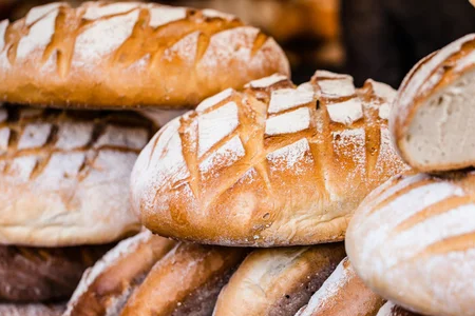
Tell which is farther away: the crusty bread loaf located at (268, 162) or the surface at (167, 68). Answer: Measured from the camera, the farther of the crusty bread loaf located at (268, 162) and the surface at (167, 68) is the surface at (167, 68).
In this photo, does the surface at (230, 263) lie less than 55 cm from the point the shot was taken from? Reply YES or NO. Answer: NO
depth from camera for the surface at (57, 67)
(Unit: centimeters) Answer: The distance from the camera to the surface at (57, 67) is 141.3 cm.
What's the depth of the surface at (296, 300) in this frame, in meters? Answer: The estimated depth of the surface at (296, 300) from the camera is 1.178 m.
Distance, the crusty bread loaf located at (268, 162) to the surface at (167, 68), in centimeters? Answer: The distance from the crusty bread loaf located at (268, 162) to the surface at (167, 68) is 31.3 cm.
